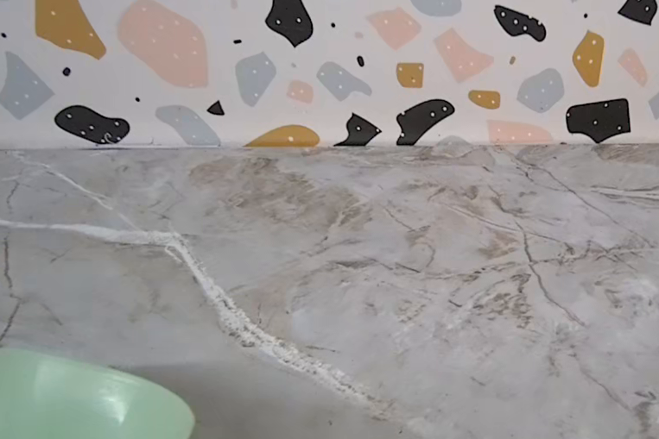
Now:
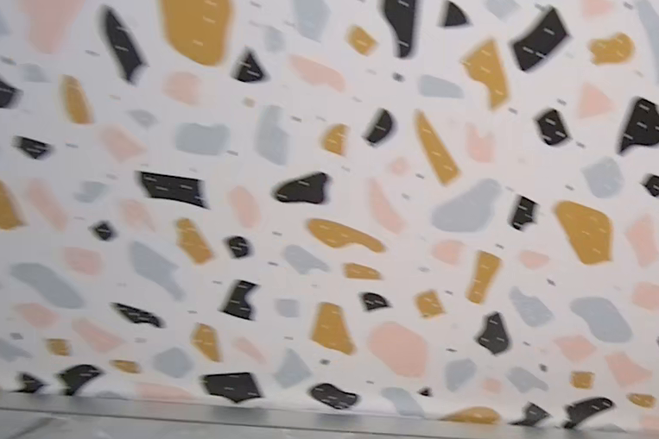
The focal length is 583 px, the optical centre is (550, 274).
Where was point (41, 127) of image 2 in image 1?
out of view
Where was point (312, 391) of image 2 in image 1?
[59, 119]
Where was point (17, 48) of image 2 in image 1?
out of view
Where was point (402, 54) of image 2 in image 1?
out of view
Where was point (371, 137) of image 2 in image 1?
out of view
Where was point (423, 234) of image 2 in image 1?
out of view
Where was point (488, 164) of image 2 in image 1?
out of view
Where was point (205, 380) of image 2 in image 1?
out of view
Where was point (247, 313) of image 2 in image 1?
out of view
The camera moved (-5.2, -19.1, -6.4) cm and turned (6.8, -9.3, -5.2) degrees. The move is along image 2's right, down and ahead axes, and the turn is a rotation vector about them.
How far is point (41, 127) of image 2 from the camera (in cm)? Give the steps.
Same point in image 1: out of view, so can't triangulate
Depth by eye ≈ 45.3 cm
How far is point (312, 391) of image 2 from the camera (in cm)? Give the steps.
Same point in image 1: (59, 119)
Lens distortion: small, but non-square pixels can throw off triangulation
Depth by eye ≈ 57.1 cm
